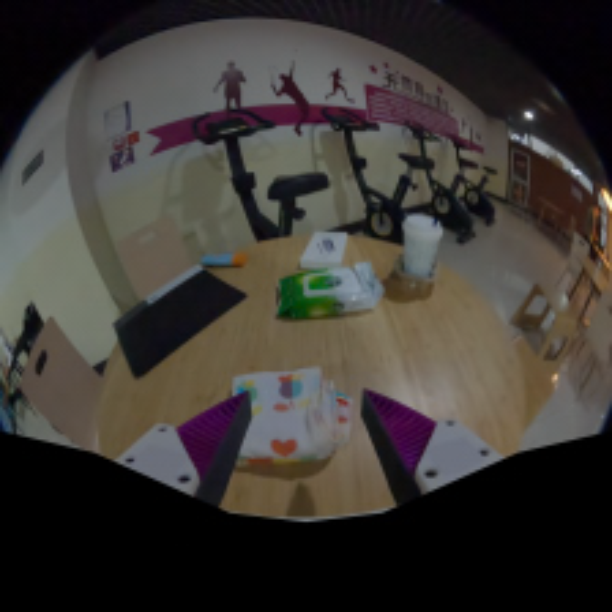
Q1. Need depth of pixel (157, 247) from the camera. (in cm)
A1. 112.7 cm

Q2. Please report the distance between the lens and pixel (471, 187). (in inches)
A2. 117.5 in

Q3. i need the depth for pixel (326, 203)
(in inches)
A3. 92.0 in

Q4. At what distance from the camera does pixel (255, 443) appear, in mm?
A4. 243 mm

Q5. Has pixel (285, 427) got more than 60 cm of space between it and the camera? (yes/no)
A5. No

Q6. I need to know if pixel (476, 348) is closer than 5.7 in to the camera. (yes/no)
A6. No

